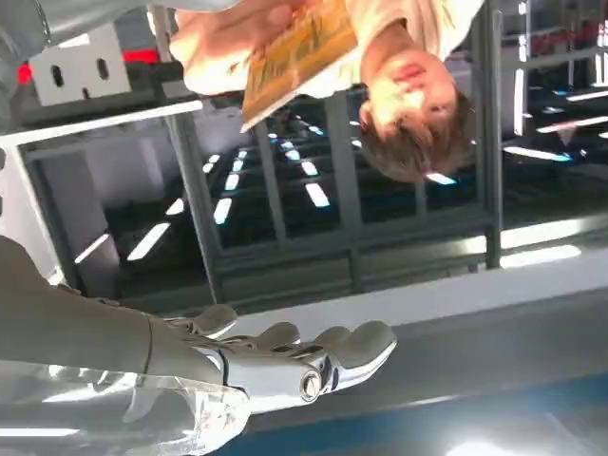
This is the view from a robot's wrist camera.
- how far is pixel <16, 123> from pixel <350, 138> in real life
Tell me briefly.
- Measured in 3D, the distance from pixel <350, 138> to pixel <16, 123> is 2.672 m.
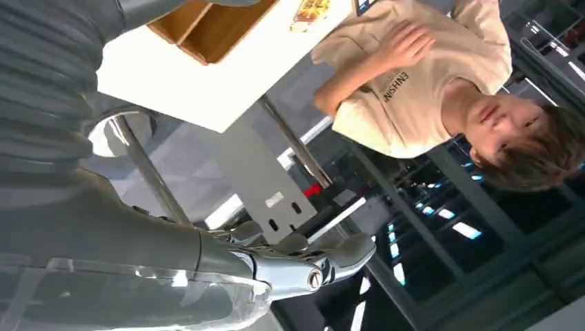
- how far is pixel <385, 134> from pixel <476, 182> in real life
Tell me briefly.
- Measured in 3D, the distance from pixel <476, 182> to pixel <385, 134> is 2.660 m.
